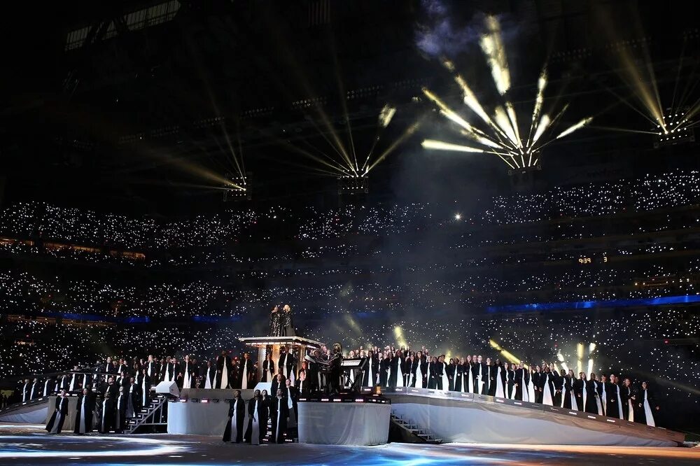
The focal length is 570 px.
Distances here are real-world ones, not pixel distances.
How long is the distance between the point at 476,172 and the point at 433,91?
1014cm

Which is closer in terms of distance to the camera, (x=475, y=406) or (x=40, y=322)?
(x=475, y=406)

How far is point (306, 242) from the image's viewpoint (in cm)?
2734

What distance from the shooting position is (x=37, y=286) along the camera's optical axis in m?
26.5

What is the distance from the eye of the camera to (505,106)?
16.1 m

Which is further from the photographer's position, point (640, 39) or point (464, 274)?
point (464, 274)

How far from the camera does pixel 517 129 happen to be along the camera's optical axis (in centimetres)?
1795

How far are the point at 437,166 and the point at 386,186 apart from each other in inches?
105

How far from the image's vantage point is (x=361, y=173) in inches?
835

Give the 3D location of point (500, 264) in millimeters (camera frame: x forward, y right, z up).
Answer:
(23750, 6279, -1297)

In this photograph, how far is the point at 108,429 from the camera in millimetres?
12258

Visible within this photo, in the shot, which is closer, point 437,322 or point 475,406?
point 475,406

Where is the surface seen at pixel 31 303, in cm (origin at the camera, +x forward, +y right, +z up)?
(2589, -1447, -319)

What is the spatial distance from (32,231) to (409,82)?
20.7 metres

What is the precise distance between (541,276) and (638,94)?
9522 millimetres

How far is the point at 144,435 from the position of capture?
1174 cm

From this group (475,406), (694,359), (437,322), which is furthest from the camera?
(437,322)

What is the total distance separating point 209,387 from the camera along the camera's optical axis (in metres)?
15.1

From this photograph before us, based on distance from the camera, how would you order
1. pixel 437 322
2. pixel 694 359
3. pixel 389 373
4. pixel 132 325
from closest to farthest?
1. pixel 389 373
2. pixel 694 359
3. pixel 437 322
4. pixel 132 325

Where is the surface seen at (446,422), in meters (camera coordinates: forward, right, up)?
(12.52, 2.13, -4.16)

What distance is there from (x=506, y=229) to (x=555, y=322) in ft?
14.2

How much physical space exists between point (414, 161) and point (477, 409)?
13.1m

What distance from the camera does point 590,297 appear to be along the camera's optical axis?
2162 centimetres
